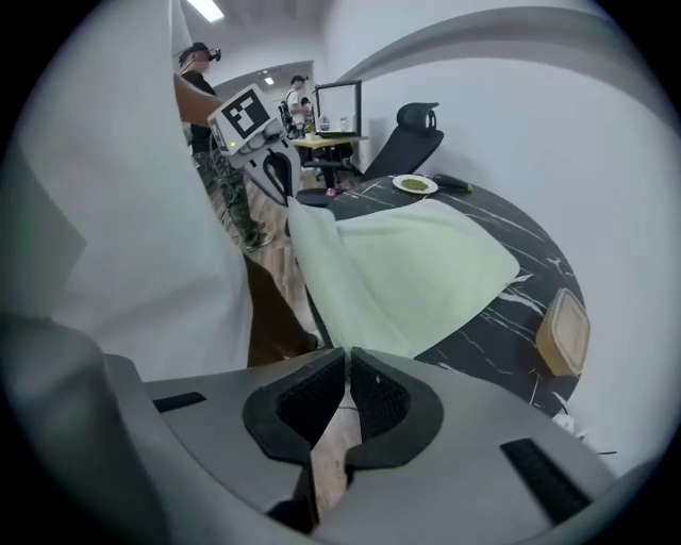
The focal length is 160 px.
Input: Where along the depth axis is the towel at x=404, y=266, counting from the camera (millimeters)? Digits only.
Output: 280
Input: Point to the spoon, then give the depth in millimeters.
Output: No spoon in view
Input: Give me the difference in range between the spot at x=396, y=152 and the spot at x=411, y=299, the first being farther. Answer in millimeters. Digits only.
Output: 515
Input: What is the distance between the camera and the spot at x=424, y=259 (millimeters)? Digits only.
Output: 288
